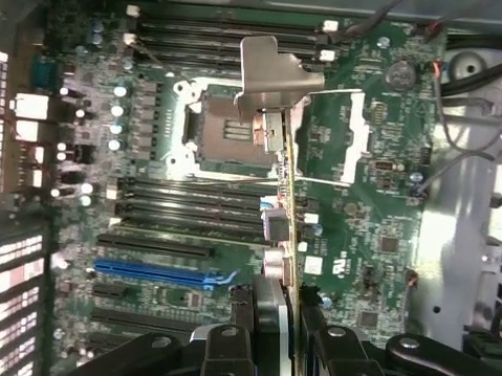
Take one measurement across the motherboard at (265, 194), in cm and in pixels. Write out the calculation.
Real span ≈ 28.1 cm
Edges: (54, 186), (422, 200)
Span in pixels = √((422 − 54)² + (200 − 186)²) = 368 px
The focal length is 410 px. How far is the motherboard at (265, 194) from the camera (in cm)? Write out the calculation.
Depth = focal length × real span / span in pixels = 410 × 28.1 / 368 = 31.3 cm
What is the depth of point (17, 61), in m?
0.298
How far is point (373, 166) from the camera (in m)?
0.301
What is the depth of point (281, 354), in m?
0.130
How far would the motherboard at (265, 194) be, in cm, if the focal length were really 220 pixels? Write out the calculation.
Depth = focal length × real span / span in pixels = 220 × 28.1 / 368 = 16.8 cm
